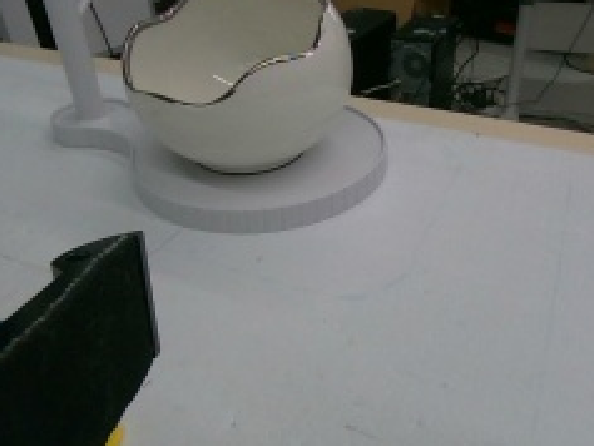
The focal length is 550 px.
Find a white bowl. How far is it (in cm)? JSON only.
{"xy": [226, 41], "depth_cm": 36.3}
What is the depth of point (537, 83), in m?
2.242
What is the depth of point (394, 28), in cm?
181.8
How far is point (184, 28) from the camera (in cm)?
35.0
